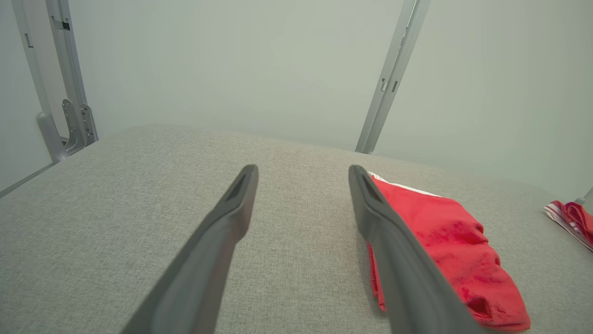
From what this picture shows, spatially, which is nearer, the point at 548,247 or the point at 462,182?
the point at 548,247

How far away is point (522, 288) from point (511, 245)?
0.076m

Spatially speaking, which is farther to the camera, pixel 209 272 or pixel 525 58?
pixel 525 58

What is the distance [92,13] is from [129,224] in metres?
0.667

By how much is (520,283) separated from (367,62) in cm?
59.3

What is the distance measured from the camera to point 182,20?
575 mm

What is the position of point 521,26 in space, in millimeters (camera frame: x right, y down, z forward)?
(629, -378, 597)

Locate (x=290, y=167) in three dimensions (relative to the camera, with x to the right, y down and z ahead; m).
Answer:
(-0.011, 0.010, 0.371)

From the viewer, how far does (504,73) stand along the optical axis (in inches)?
26.30

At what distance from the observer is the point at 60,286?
167 mm

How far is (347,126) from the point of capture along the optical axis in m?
0.767

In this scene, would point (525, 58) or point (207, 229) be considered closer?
point (207, 229)

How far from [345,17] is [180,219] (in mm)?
618

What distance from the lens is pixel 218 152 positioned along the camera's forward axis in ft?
1.216

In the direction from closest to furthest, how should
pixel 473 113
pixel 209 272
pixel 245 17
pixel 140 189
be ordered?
pixel 209 272, pixel 140 189, pixel 245 17, pixel 473 113

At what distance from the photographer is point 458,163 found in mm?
833

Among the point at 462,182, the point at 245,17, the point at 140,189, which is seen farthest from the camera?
the point at 245,17

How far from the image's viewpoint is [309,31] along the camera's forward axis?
1.990ft

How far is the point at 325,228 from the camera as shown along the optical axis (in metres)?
0.270

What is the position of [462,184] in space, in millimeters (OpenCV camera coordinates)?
(323, 46, 440)

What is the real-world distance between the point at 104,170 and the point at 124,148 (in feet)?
0.200

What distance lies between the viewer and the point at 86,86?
65.4cm

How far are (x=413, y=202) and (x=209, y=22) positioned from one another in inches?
24.99
